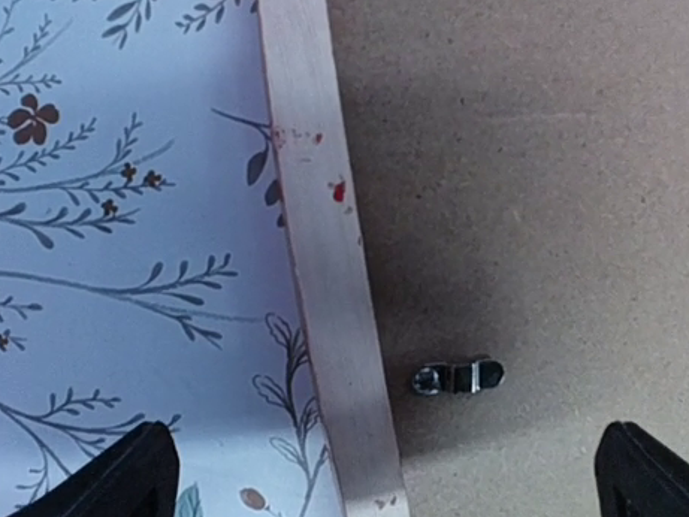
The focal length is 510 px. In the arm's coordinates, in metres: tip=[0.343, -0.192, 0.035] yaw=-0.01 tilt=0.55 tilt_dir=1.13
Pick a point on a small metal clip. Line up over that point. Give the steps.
Small metal clip: pixel (459, 377)
Where the gripper would land: (371, 432)
Gap right in the picture ~ 0.024 m
Gap up in the picture ~ 0.009 m
Picture right, in the arm's axes = (cos(yaw), sin(yaw)) = (cos(-0.01), sin(-0.01)) = (1.000, -0.010)
Picture up, in the arm's axes = (-sin(yaw), cos(yaw)) = (0.010, 1.000)
Move = gap right * picture right + gap up * picture up = 0.024 * (1.000, -0.010) + 0.009 * (0.010, 1.000) = (0.024, 0.009) m
Target = tip + move = (0.343, -0.192) + (0.024, 0.009) = (0.367, -0.183) m
Distance to move = sqrt(0.024**2 + 0.009**2) = 0.026 m
Already lined up (within 0.02 m)? 0.026 >= 0.02, so no
